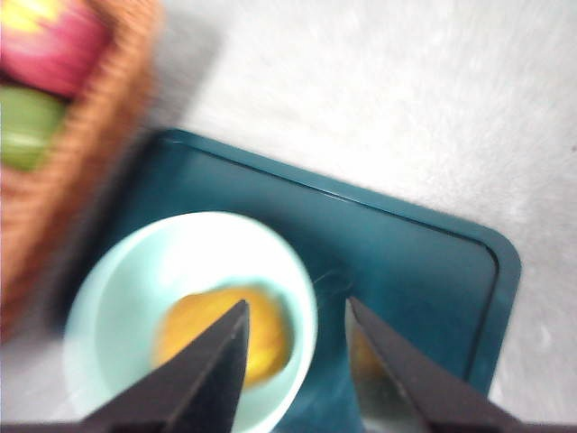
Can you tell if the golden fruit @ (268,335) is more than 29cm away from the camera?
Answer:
No.
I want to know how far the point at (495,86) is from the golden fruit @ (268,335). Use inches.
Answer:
I'd say 9.0in.
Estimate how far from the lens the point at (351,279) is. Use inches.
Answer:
Close to 9.9in.
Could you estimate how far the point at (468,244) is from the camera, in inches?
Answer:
The point at (468,244) sits about 9.8in away.
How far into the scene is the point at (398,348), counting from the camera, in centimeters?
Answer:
Around 9.0cm.
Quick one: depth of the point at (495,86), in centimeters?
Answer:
It's about 28.6cm away.
